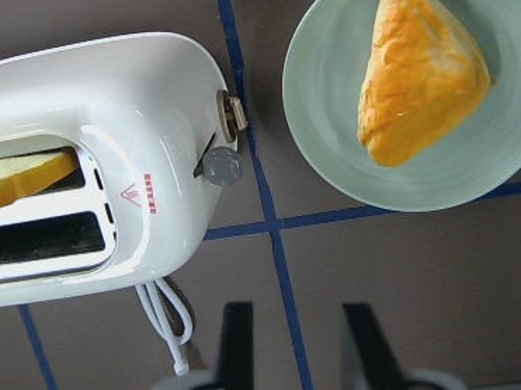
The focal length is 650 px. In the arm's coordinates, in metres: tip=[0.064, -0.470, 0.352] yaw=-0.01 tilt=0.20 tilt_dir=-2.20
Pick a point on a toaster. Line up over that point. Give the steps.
Toaster: at (128, 100)
Going straight down, the gripper lands at: (319, 67)
Error right in the image ≈ -0.104 m
Error up in the image ≈ 0.010 m, ignoring height (the point only appears below the landing spot because of the viewpoint)
Image right, in the arm's axes = (cos(yaw), sin(yaw)) = (cos(-0.01), sin(-0.01)) = (1.000, -0.010)
Image up, in the arm's axes = (-sin(yaw), cos(yaw)) = (0.010, 1.000)
Move = error right × image right + error up × image up = -0.104 × (1.000, -0.010) + 0.010 × (0.010, 1.000) = (-0.104, 0.011) m
New position = tip + move = (0.064, -0.470) + (-0.104, 0.011) = (-0.040, -0.459) m
Length of the move = √((-0.104)² + 0.011²) = 0.105 m
Lined up before the move (within 0.02 m)? 0.105 ≥ 0.02, so no
